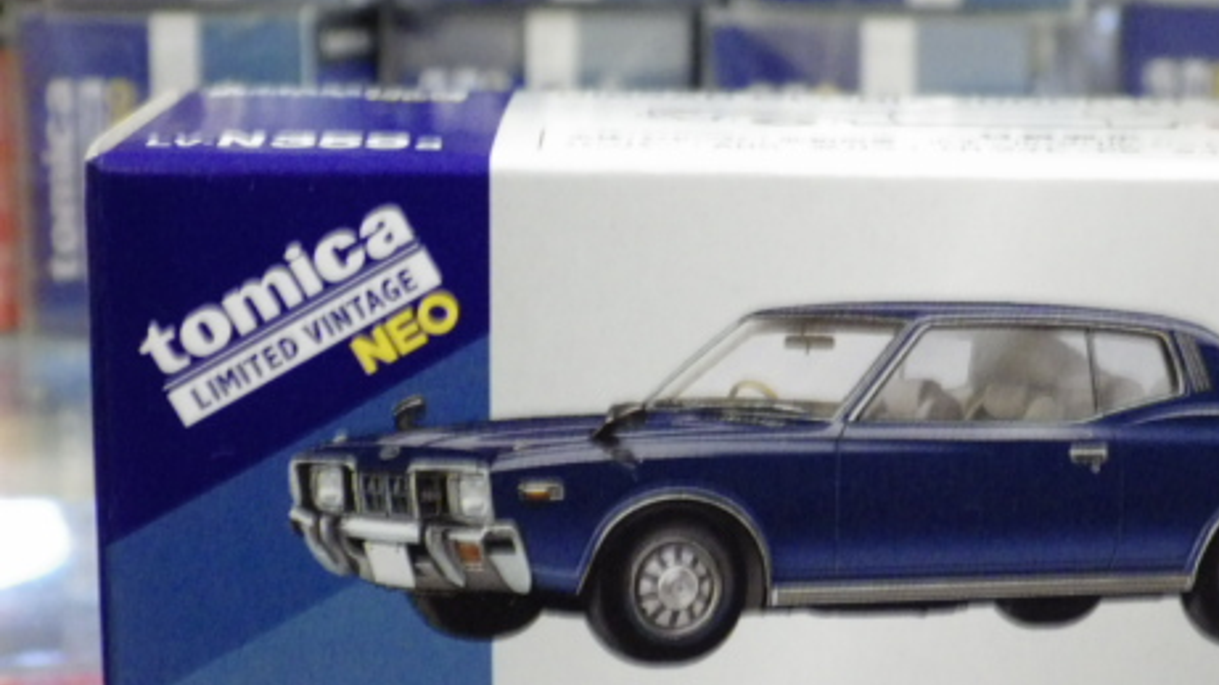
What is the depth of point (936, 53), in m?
0.400
